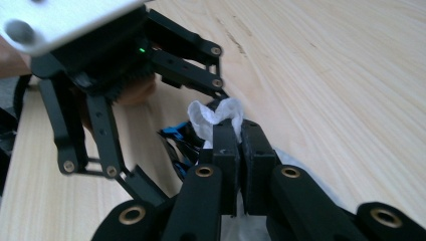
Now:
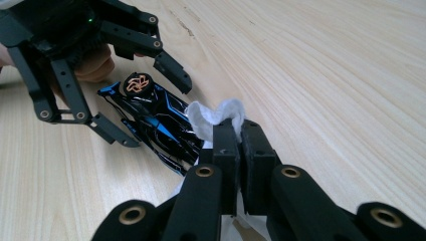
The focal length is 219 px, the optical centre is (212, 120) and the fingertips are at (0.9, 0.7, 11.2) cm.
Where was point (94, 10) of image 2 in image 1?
[148, 37]
